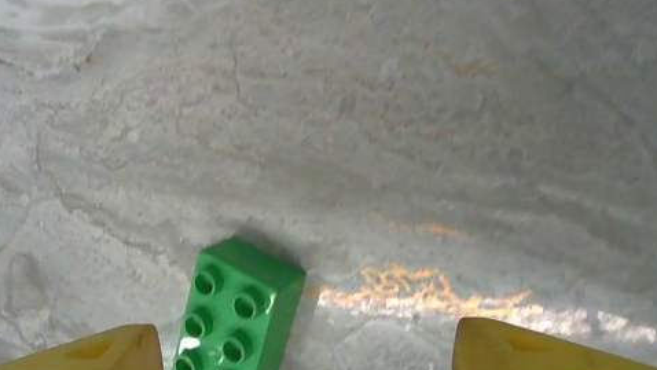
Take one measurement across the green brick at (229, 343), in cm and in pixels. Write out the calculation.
Real size ≈ 3.6 cm
Edge pixels: (181, 329), (282, 360)
Apparent size = sqrt((282 - 181)^2 + (360 - 329)^2) = 106 px
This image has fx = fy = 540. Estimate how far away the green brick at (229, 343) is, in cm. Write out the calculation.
Depth = focal length * real size / apparent size = 540 * 3.6 / 106 = 18.3 cm
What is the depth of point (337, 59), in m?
0.167
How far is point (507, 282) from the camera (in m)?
0.149
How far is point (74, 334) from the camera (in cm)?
24.0
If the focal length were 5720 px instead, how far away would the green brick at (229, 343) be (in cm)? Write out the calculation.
Depth = focal length * real size / apparent size = 5720 * 3.6 / 106 = 194.3 cm
